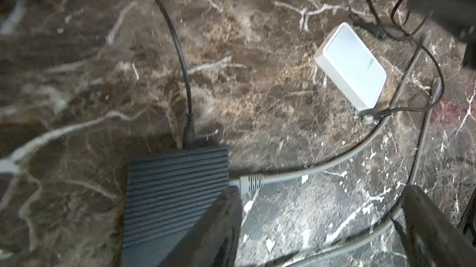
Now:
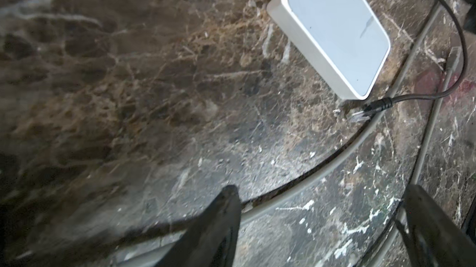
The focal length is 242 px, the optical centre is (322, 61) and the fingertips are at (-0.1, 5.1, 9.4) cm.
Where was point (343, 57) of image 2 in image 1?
[357, 82]
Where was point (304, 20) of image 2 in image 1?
[334, 62]
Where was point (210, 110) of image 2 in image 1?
[290, 111]
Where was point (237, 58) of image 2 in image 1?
[301, 84]
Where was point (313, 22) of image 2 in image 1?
[339, 63]
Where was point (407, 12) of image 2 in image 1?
[397, 55]
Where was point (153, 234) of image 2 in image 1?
[270, 172]
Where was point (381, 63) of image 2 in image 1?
[381, 88]
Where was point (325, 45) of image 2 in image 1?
[347, 76]
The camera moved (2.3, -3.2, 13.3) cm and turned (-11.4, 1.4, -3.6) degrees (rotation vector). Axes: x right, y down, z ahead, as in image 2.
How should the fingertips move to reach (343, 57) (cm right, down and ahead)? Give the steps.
In image 1: (357, 82)
Lens distortion: small, but non-square pixels can throw off triangulation
Estimated depth ≈ 18.7 cm
Right of the camera = (x − centre x) × depth / focal length = (343 − 322) × 18.7 / 242 = 1.6 cm
Down from the camera = (y − centre y) × depth / focal length = (57 − 61) × 18.7 / 242 = -0.3 cm
From the fingertips = (right, down, depth) − fingertips = (1.6, -0.3, 18.7) − (-0.1, 5.1, 9.4) = (1.7, -5.4, 9.3) cm
Is that point where the fingertips would close? no
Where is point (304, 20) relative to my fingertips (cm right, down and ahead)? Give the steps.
In image 1: (334, 62)
Lens distortion: small
With the camera's turn undone = (334, 62) rotated by (11.4, -1.4, 3.6) degrees = (330, 14)
Parallax in x = 330 − 304 = 26 px
Pixels from centre = 330 − 322 = 8 px
Depth = (focal length × move right − pixels from centre × move ahead) / parallax = (242 × 2.3 − 8 × 13.3) / 26 = (556.6 − 106.4) / 26 = 450.2 / 26 = 17.3 cm
Right of the camera ≈ -1.3 cm
Down from the camera ≈ -2.7 cm
From the fingertips = (right, down, depth) − fingertips = (-1.3, -2.7, 17.3) − (-0.1, 5.1, 9.4) = (-1.2, -7.8, 7.9) cm
Is that point where the fingertips would close? no
